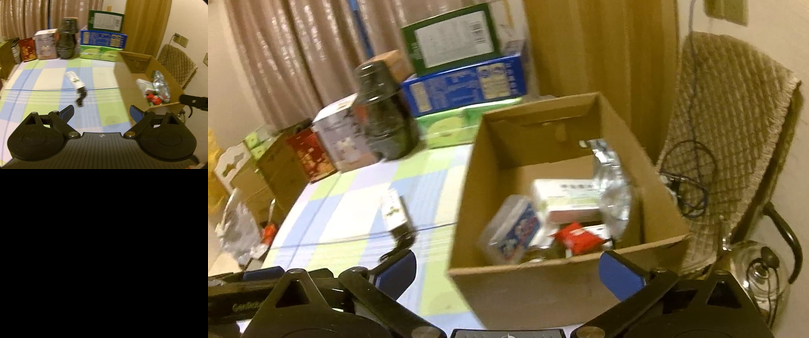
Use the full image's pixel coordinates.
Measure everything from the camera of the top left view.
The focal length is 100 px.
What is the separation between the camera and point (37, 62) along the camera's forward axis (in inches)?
19.82

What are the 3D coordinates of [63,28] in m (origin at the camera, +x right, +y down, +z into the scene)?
(-0.207, -0.290, 0.428)

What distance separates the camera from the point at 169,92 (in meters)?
0.32

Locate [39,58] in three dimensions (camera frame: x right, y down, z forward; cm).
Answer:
(-40.3, -15.7, 51.4)

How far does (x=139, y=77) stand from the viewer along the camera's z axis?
0.52 metres

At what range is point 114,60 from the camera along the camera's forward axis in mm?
598

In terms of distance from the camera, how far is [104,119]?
12.15 inches

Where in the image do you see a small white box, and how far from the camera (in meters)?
(75, 80), 0.396 meters

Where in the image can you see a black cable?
(81, 98)

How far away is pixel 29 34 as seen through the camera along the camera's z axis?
105.1cm

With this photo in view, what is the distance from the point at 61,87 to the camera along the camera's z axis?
391 mm

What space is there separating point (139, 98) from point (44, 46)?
566 millimetres

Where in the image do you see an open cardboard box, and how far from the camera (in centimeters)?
(121,80), 39.9 centimeters

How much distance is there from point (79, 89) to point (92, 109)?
0.10m

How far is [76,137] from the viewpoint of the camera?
0.06 meters

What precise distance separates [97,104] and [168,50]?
2.630 feet

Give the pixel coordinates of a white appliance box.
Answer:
(45, 45)

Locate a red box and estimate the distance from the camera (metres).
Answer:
(28,50), 0.451 metres

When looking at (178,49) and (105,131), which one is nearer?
(105,131)

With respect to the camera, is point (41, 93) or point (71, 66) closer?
point (41, 93)

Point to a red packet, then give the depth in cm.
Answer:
[154, 99], 33.1 cm

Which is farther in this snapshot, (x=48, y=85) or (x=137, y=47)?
(x=137, y=47)

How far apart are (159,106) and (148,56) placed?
1.128 ft
